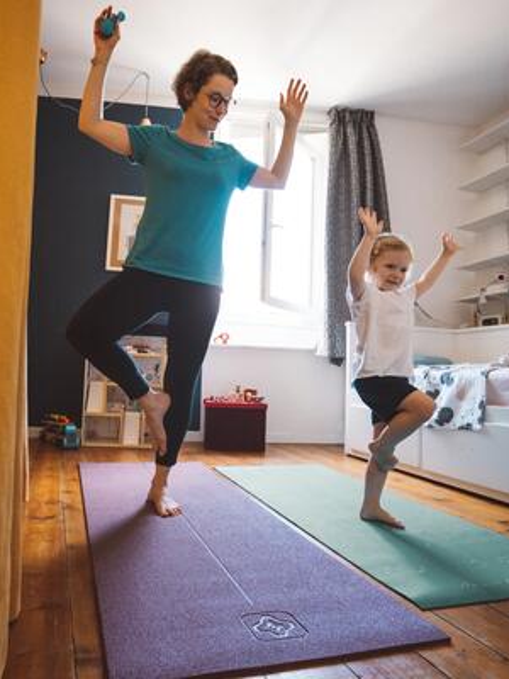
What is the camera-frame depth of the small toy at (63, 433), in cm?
292.8
